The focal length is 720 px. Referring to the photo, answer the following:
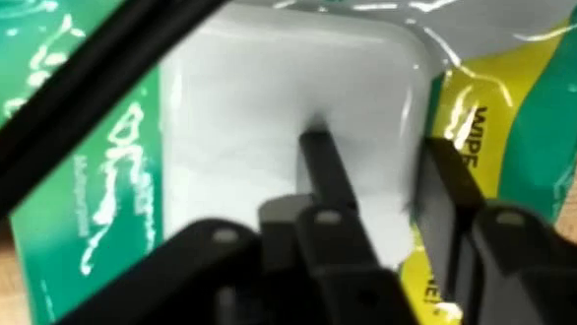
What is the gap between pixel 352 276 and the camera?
0.106 meters

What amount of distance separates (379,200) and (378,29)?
1.64 inches

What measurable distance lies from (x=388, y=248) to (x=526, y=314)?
7.1cm

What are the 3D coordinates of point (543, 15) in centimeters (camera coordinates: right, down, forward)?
(5.4, -3.2, 15.6)

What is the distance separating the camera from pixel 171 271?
0.112 m

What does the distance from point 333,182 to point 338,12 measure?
36 mm

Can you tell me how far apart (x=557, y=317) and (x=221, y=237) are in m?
0.052

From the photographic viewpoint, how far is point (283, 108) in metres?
0.160

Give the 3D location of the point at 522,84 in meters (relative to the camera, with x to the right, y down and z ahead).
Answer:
(0.053, -0.018, 0.167)

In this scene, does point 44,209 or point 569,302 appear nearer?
point 569,302

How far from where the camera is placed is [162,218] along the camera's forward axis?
0.590ft

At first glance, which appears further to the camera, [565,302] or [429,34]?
[429,34]

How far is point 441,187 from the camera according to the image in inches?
6.06

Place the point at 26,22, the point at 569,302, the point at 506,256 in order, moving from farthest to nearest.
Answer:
the point at 26,22 → the point at 506,256 → the point at 569,302

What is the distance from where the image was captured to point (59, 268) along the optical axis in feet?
0.602

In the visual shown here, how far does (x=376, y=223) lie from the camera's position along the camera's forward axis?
0.174 metres

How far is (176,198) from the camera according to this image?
17.5cm

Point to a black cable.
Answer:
(113, 55)
